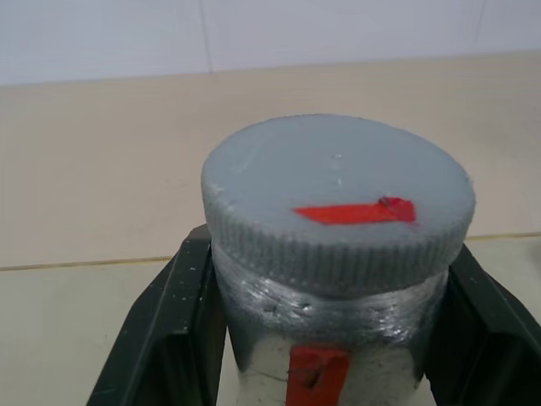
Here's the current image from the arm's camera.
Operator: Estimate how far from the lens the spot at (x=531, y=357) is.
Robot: 0.056 m
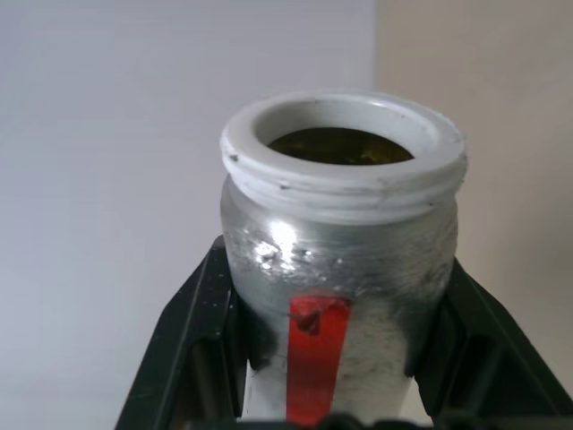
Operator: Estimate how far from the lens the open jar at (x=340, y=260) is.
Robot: 0.054 m
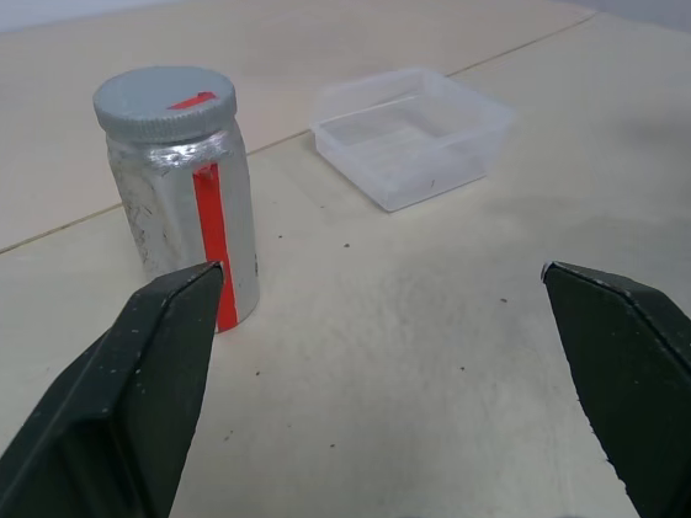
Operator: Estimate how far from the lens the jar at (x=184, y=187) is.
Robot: 0.176 m
